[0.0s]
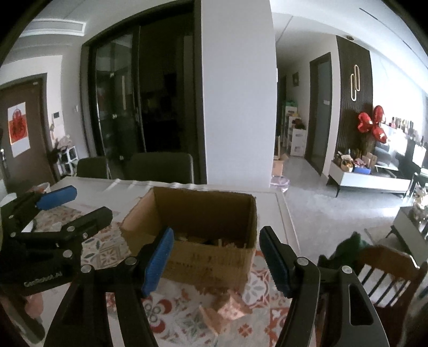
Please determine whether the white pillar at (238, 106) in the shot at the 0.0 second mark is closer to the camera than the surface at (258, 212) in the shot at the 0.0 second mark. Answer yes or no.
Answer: No
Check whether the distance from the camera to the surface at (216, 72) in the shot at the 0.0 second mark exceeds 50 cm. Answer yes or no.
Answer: Yes
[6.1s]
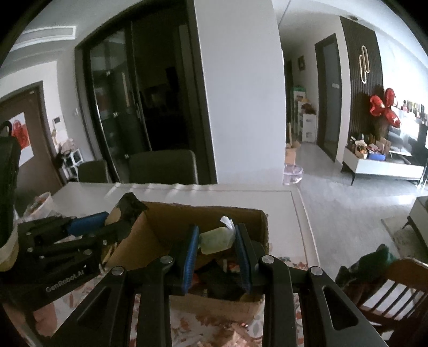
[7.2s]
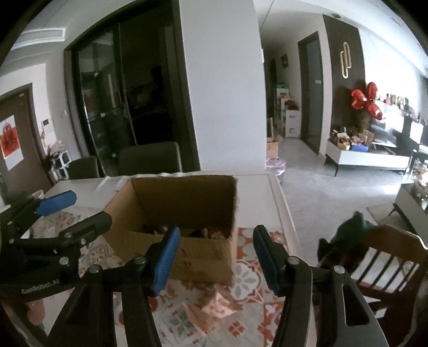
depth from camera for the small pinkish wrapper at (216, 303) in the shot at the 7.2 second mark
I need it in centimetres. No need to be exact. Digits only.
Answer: 21
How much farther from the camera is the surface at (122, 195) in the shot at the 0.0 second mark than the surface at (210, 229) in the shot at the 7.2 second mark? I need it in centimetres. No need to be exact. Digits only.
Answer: 26
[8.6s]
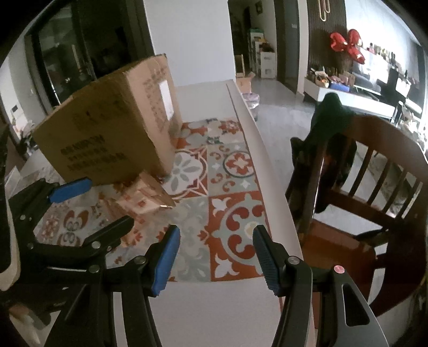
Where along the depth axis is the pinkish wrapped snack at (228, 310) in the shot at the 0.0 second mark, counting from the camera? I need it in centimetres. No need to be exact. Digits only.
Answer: 22
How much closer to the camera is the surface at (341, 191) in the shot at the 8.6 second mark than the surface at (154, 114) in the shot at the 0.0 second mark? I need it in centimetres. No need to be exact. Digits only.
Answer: 119
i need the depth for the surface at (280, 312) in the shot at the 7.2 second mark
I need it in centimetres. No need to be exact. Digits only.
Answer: 20
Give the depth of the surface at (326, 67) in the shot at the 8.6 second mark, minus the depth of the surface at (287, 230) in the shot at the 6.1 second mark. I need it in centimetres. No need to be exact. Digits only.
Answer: 104
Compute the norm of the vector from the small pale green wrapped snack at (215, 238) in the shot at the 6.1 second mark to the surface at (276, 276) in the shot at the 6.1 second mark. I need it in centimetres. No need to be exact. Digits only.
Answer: 6
